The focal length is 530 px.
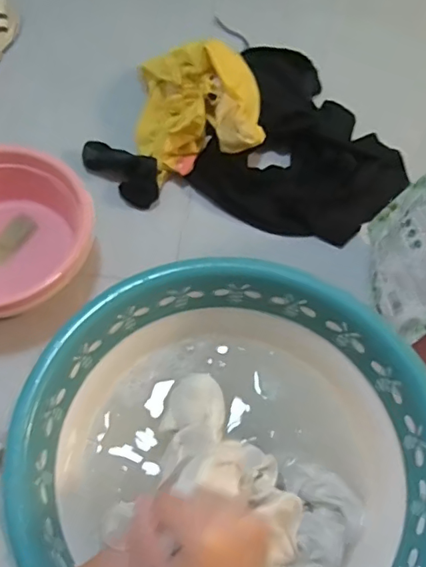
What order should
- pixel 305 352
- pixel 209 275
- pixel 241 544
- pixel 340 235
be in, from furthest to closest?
1. pixel 340 235
2. pixel 305 352
3. pixel 209 275
4. pixel 241 544

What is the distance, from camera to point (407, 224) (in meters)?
0.860

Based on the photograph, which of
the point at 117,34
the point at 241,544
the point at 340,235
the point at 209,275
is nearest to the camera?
the point at 241,544

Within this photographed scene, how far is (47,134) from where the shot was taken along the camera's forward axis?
2206 millimetres

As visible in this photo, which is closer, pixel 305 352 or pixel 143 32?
pixel 305 352

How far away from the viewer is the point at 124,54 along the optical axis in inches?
84.52

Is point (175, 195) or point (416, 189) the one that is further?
point (175, 195)

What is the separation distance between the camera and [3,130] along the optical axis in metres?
2.156

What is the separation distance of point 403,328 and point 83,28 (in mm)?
1783

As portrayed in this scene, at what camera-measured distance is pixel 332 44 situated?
1.850 m

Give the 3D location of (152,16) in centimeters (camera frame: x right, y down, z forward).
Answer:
(-23.4, -100.9, 208.8)

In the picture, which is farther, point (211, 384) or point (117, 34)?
point (117, 34)

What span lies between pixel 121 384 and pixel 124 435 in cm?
5.3

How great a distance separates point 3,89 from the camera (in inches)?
80.81

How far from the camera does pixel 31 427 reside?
42.9 centimetres

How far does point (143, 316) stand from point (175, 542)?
0.250 m

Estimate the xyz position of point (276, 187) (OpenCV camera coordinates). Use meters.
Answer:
(0.117, -0.177, 1.012)

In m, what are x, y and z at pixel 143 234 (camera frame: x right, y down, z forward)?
(-0.133, -0.091, 1.005)

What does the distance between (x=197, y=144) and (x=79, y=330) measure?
61.7 centimetres

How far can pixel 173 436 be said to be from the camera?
0.518 metres

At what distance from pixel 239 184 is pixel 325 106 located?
277 mm

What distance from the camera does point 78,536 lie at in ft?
1.568

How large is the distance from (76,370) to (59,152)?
1.981 m
